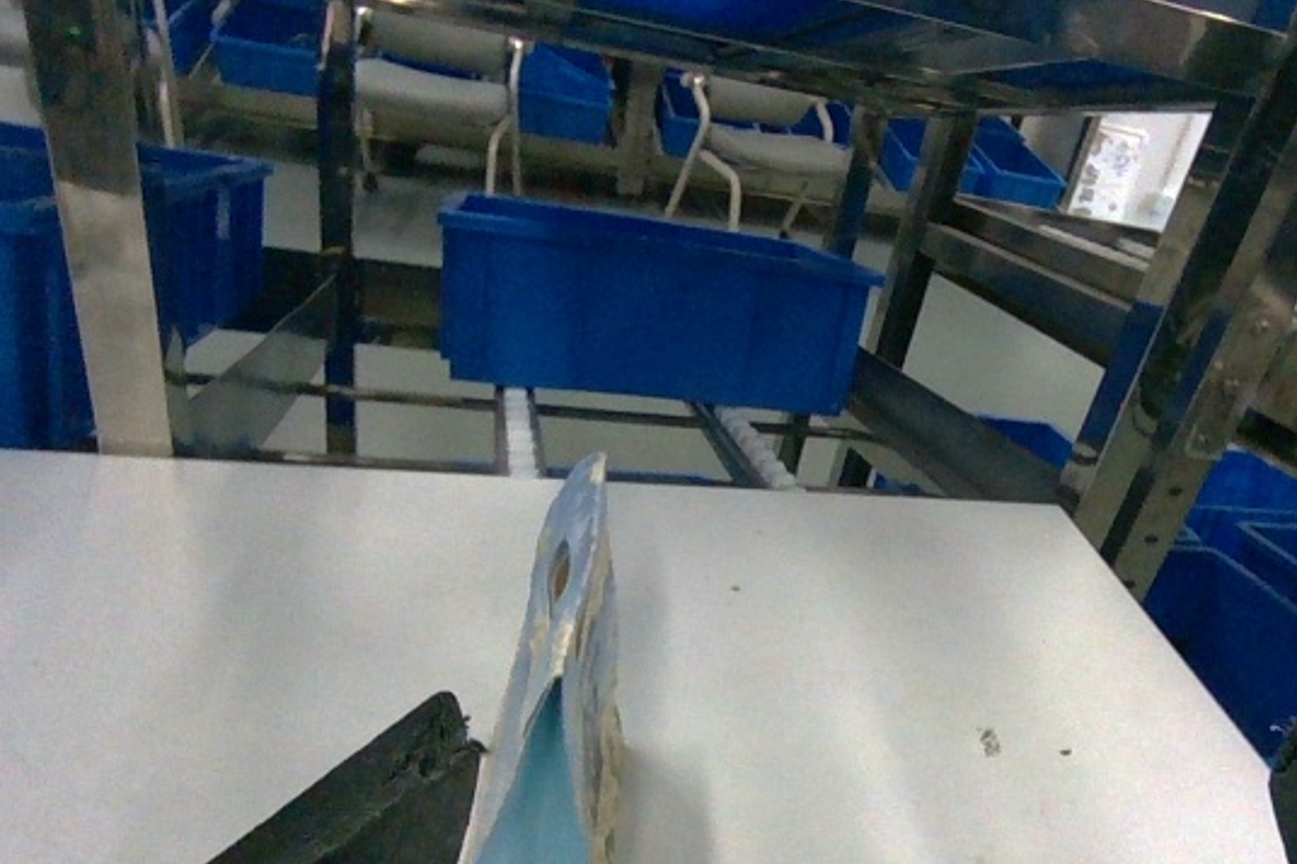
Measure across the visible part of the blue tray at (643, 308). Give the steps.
True size ≈ 44.3 cm
Endpoints: (444, 283), (854, 336)
Size in the image = √((854 - 444)² + (336 - 283)²) = 413 px
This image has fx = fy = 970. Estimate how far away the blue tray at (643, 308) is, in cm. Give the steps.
Depth = focal length × true size / size in the image = 970 × 44.3 / 413 = 104.0 cm
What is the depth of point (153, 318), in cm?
52.7
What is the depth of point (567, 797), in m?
0.320
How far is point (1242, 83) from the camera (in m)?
0.594
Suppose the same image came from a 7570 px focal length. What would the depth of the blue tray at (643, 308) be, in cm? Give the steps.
Depth = focal length × true size / size in the image = 7570 × 44.3 / 413 = 812.0 cm
